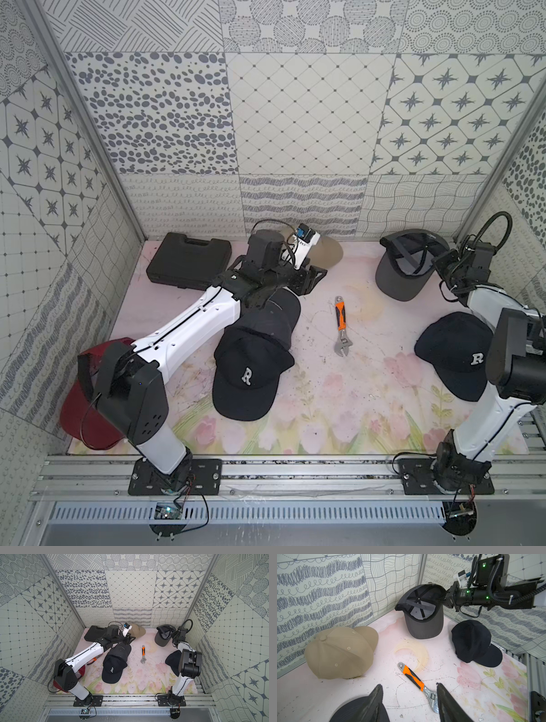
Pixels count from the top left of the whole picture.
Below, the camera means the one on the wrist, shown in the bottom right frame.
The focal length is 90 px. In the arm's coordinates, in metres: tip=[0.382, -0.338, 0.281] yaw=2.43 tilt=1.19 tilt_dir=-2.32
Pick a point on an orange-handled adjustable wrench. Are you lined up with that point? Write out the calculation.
Orange-handled adjustable wrench: at (414, 679)
Where the gripper would land if lowered straight down: (401, 712)
Gap right in the image ≈ 0.039 m
Gap up in the image ≈ 0.088 m
Image right, in the arm's axes = (cos(yaw), sin(yaw)) = (cos(2.43), sin(2.43)) = (-0.757, 0.653)
Image up, in the arm's axes = (-sin(yaw), cos(yaw)) = (-0.653, -0.757)
Move = gap right × image right + gap up × image up = 0.039 × (-0.757, 0.653) + 0.088 × (-0.653, -0.757) = (-0.087, -0.041) m
Target = tip + move = (0.382, -0.338) + (-0.087, -0.041) = (0.295, -0.379) m
Length of the move = √((-0.087)² + (-0.041)²) = 0.096 m
Lined up (within 0.02 m)? 0.096 ≥ 0.02, so no
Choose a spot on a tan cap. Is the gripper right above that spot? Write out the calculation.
Tan cap: at (339, 653)
Where the gripper would land if lowered straight down: (401, 712)
Gap right in the image ≈ -0.191 m
Gap up in the image ≈ 0.122 m
Image right, in the arm's axes = (cos(yaw), sin(yaw)) = (cos(2.43), sin(2.43)) = (-0.757, 0.653)
Image up, in the arm's axes = (-sin(yaw), cos(yaw)) = (-0.653, -0.757)
Move = gap right × image right + gap up × image up = -0.191 × (-0.757, 0.653) + 0.122 × (-0.653, -0.757) = (0.065, -0.217) m
Target = tip + move = (0.382, -0.338) + (0.065, -0.217) = (0.447, -0.555) m
Length of the move = √(0.065² + (-0.217)²) = 0.227 m
Lined up (within 0.02 m)? 0.227 ≥ 0.02, so no
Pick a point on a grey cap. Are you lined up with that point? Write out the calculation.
Grey cap: at (425, 629)
Where the gripper would land if lowered straight down: (401, 712)
Gap right in the image ≈ 0.092 m
Gap up in the image ≈ 0.279 m
Image right, in the arm's axes = (cos(yaw), sin(yaw)) = (cos(2.43), sin(2.43)) = (-0.757, 0.653)
Image up, in the arm's axes = (-sin(yaw), cos(yaw)) = (-0.653, -0.757)
Move = gap right × image right + gap up × image up = 0.092 × (-0.757, 0.653) + 0.279 × (-0.653, -0.757) = (-0.252, -0.151) m
Target = tip + move = (0.382, -0.338) + (-0.252, -0.151) = (0.130, -0.489) m
Length of the move = √((-0.252)² + (-0.151)²) = 0.294 m
Lined up (within 0.02 m)? 0.294 ≥ 0.02, so no
